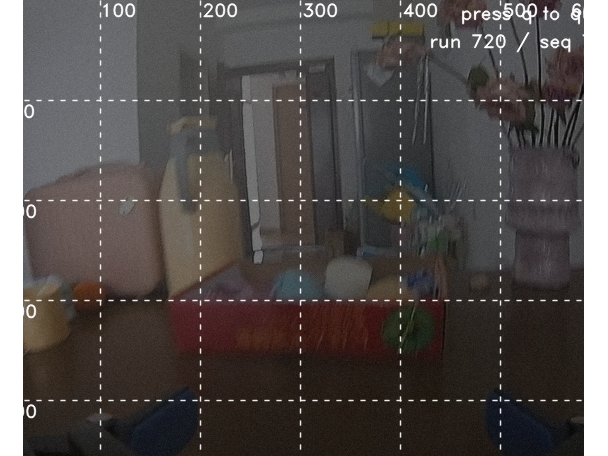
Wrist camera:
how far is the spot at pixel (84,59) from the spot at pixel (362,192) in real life 2.31 m.
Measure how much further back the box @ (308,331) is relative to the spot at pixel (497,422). 0.39 m.
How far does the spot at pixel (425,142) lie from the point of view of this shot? 3.26 m.
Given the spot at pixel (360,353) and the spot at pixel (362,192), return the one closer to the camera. The spot at pixel (360,353).
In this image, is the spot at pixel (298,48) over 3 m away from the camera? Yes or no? Yes.
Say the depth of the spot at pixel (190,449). 0.35 m.
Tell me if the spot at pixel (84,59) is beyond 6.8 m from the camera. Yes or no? No.
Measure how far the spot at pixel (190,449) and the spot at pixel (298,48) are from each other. 5.08 m.
